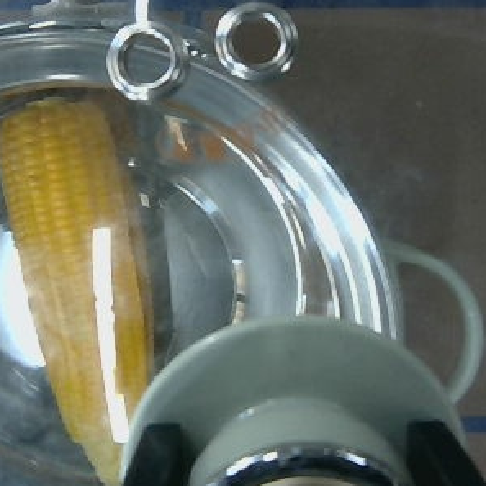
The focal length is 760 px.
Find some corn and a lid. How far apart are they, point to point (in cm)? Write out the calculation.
Corn: pixel (66, 187), depth ≈ 26.1 cm
Lid: pixel (74, 125), depth ≈ 25.0 cm
Offset across the image ≈ 2.1 cm
Depth offset = 26.1 - 25.0 = 1.1 cm
Total distance = sqrt(offset across the image^2 + depth offset^2) = sqrt(2.1^2 + 1.1^2) = 2.4 cm
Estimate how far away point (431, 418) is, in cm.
14.7
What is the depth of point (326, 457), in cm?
12.4
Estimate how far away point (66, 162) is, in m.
0.257
